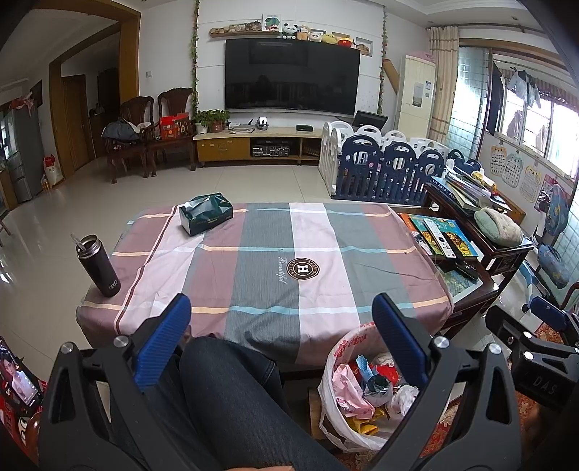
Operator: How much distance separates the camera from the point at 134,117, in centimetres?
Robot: 222.3 centimetres
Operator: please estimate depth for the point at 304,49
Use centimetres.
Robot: 199.5 centimetres
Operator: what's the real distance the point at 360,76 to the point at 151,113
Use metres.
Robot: 2.803 metres
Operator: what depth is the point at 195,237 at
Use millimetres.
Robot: 644 millimetres
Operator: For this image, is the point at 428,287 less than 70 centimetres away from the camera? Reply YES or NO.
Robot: YES
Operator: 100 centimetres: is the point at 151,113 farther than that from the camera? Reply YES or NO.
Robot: YES
